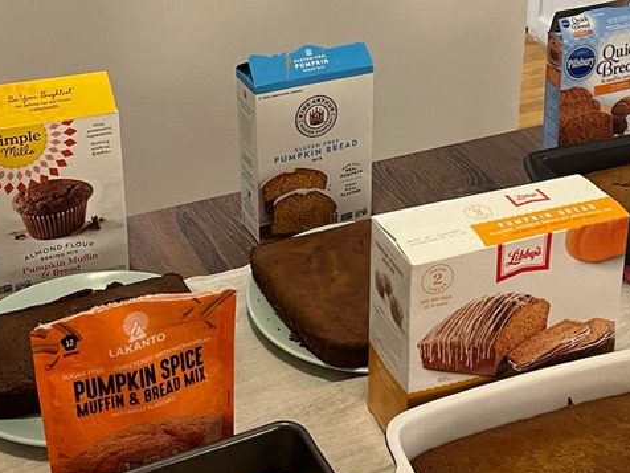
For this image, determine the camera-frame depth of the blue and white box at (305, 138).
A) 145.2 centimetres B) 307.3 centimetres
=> A) 145.2 centimetres
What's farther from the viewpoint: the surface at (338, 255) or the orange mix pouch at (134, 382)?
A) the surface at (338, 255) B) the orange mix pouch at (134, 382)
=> A) the surface at (338, 255)
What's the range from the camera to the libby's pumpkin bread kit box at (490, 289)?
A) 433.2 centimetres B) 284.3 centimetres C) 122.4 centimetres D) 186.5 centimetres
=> C) 122.4 centimetres
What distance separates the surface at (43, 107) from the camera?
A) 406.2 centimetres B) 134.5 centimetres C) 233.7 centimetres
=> B) 134.5 centimetres
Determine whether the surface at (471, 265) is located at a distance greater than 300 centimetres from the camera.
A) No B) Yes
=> A) No
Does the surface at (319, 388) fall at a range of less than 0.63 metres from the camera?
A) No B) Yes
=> A) No
